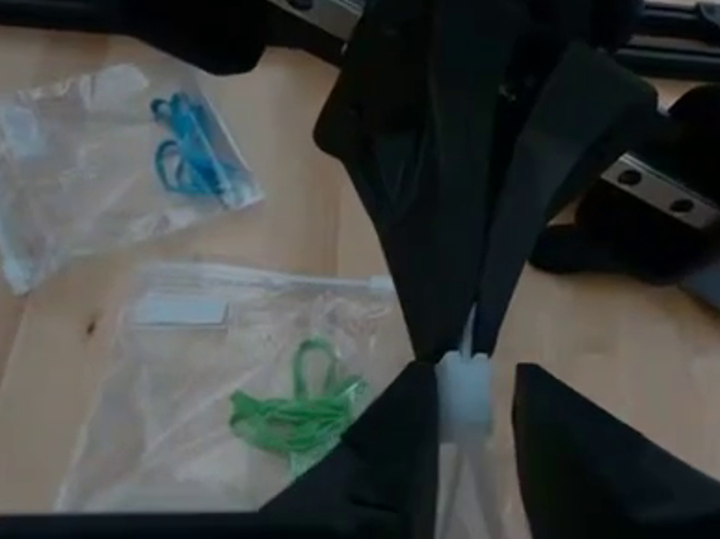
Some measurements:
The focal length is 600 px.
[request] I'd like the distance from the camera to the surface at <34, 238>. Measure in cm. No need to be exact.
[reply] 37 centimeters
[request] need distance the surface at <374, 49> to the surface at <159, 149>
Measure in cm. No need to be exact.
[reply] 30 centimeters
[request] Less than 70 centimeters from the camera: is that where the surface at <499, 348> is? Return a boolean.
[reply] true
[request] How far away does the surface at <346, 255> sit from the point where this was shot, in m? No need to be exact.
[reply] 0.38 meters
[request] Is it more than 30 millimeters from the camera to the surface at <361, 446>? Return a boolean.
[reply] true
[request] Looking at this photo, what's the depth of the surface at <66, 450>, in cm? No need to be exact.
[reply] 31 centimeters
